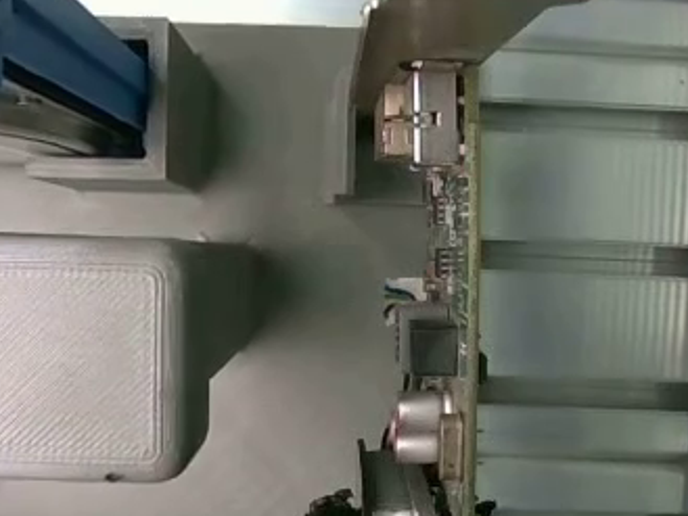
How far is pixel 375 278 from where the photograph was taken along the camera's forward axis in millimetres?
234

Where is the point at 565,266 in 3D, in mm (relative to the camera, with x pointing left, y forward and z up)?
(-64, 237, -3)

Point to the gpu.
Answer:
[448,278]

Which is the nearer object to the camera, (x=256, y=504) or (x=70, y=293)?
(x=70, y=293)

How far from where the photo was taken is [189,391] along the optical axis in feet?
0.318

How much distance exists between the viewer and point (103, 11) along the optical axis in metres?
0.237

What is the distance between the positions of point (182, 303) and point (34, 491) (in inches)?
6.59

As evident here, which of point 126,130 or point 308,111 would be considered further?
point 308,111

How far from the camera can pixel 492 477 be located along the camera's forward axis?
24.0cm

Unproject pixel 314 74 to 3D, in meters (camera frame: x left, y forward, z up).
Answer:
(0.008, 0.234, 0.052)

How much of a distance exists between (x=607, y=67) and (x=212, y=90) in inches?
4.42

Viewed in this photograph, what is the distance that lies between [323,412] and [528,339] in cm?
6.3

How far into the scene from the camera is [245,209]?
0.234 m

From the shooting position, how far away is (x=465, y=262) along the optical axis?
12.2 cm

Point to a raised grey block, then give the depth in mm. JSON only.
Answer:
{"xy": [67, 352], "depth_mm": 93}

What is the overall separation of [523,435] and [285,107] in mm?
117

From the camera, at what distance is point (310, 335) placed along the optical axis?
0.770ft

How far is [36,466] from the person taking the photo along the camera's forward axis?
9.4cm
